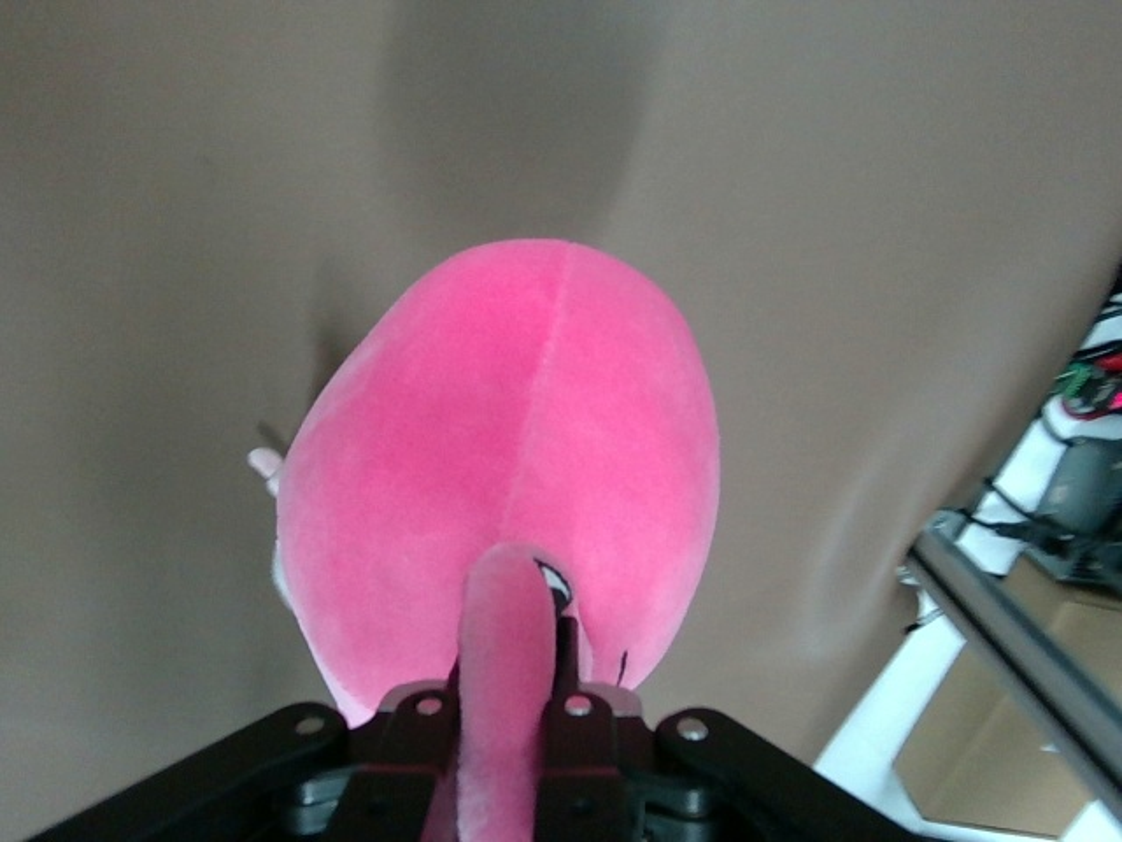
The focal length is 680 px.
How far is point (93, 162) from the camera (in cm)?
42.7
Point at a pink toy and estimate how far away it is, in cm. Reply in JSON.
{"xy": [523, 416], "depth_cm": 17.6}
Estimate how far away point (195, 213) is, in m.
0.447
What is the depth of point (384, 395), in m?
0.184
